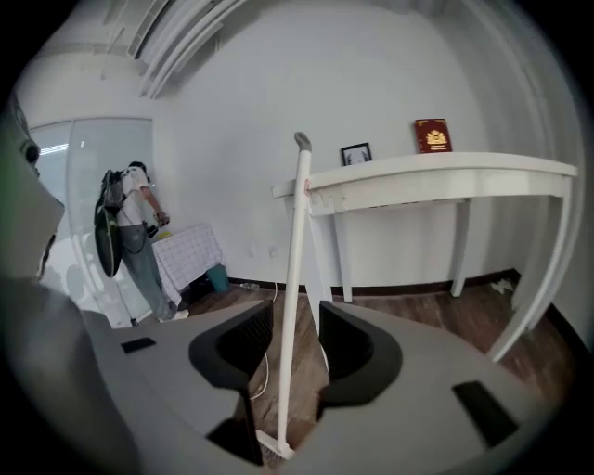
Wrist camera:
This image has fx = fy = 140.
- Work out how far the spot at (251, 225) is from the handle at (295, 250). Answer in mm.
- around 990 millimetres
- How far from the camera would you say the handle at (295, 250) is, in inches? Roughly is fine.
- around 7 inches
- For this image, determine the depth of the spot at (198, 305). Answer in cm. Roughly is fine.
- around 112 centimetres
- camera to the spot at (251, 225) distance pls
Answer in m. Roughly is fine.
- around 1.09 metres
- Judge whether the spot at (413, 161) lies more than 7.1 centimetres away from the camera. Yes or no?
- yes
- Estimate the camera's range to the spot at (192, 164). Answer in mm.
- around 1207 millimetres
